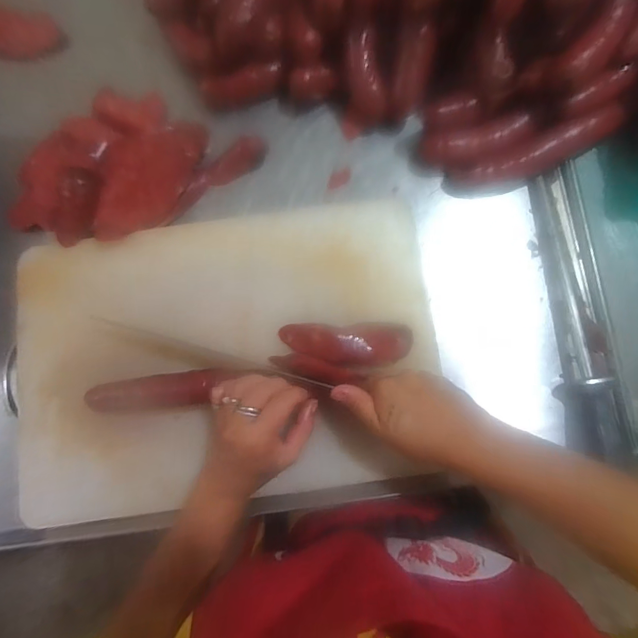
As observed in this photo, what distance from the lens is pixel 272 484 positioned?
1.233ft

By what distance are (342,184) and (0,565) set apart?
1675mm

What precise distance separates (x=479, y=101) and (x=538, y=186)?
116mm

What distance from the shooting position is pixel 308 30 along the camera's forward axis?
428mm

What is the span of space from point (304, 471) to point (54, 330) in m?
0.302

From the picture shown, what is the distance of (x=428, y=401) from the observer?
1.065 ft

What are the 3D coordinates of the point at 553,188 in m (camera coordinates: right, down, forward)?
(0.268, -0.149, 0.444)

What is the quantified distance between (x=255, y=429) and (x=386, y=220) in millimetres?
259

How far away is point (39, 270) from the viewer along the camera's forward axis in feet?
1.480

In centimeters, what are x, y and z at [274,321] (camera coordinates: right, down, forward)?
(-4.7, 0.3, 42.4)

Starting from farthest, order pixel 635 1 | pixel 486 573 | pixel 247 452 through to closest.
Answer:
1. pixel 635 1
2. pixel 247 452
3. pixel 486 573

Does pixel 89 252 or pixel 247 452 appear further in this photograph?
pixel 89 252

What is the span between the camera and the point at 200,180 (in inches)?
18.40

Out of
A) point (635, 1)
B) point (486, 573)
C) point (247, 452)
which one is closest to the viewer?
point (486, 573)

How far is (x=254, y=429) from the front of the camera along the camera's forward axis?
330mm

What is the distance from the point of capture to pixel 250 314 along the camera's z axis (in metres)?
0.431

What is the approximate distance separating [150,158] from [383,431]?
381mm

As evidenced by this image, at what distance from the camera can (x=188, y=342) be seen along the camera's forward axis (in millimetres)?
436

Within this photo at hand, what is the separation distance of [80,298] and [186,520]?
10.32 inches

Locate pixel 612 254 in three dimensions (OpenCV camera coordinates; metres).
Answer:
(0.336, -0.074, 0.443)

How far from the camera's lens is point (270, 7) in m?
0.427

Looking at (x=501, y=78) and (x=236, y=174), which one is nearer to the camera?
(x=501, y=78)

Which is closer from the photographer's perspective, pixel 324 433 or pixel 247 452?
pixel 247 452
